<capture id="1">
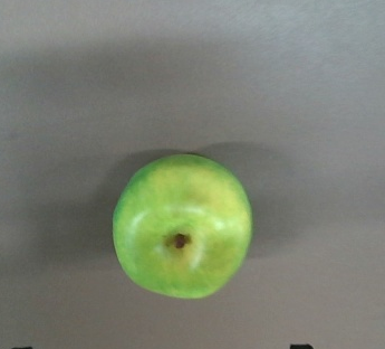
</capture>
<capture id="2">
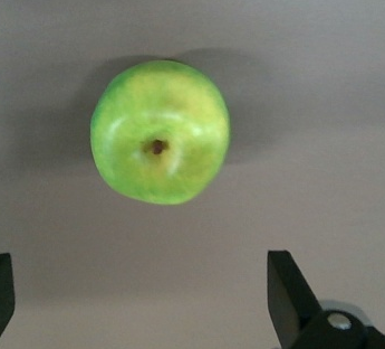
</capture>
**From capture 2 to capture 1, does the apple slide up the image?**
no

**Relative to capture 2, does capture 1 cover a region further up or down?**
up

